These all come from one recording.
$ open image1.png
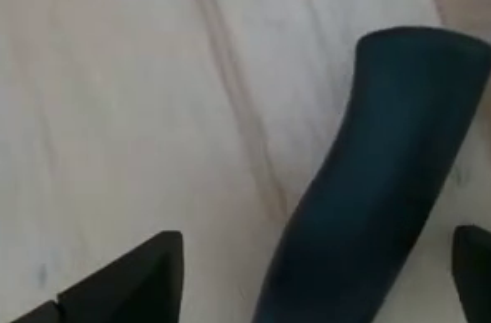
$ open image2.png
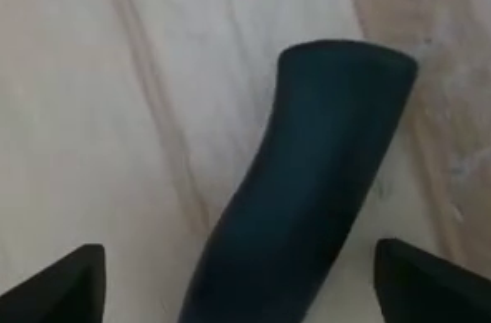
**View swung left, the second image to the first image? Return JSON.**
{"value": "yes"}

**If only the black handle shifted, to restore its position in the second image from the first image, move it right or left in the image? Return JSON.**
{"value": "left"}

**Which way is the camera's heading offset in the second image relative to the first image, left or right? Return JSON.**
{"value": "right"}

